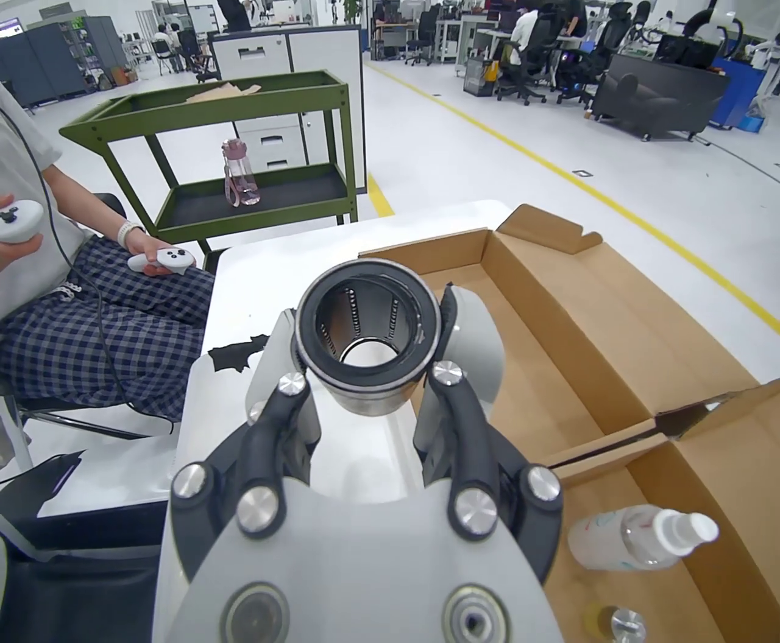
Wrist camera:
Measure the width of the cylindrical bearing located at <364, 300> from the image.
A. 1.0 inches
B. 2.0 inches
B. 2.0 inches

